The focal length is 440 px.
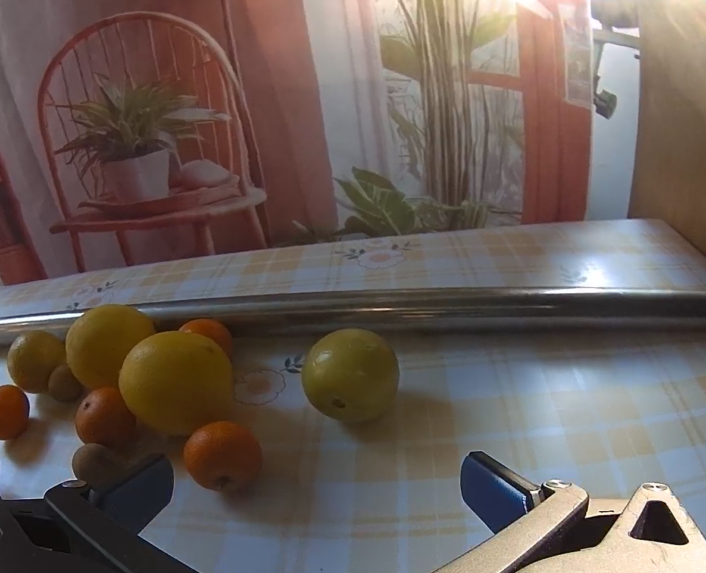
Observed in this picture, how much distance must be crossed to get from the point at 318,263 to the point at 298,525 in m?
0.24

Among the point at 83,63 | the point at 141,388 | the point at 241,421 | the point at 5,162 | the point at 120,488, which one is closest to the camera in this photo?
the point at 120,488

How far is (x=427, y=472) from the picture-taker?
7.43 inches

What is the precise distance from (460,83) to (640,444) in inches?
20.11

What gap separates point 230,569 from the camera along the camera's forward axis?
6.00 inches

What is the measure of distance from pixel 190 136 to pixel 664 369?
2.209 ft

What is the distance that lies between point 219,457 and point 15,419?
167 mm

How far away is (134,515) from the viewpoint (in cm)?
8.8

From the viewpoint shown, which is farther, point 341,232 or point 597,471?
point 341,232

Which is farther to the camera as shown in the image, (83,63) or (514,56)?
(83,63)

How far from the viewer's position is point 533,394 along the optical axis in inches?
8.70

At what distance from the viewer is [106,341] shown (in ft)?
0.77

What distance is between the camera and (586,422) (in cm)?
19.9

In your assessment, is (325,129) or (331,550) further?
(325,129)

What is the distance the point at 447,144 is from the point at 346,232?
0.21 meters

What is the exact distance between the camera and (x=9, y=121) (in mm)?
626

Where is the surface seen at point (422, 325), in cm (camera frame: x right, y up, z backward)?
(4.1, -2.2, -26.3)

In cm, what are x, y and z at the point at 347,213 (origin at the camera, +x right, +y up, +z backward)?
(-0.7, 11.3, -68.9)

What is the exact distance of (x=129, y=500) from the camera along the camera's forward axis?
0.287 feet

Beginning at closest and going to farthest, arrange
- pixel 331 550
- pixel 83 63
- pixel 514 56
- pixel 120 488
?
pixel 120 488 → pixel 331 550 → pixel 514 56 → pixel 83 63

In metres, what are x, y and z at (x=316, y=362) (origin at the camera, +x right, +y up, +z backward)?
(-0.017, -0.036, -0.208)

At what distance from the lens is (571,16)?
1.531 ft

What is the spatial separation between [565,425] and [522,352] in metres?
0.06
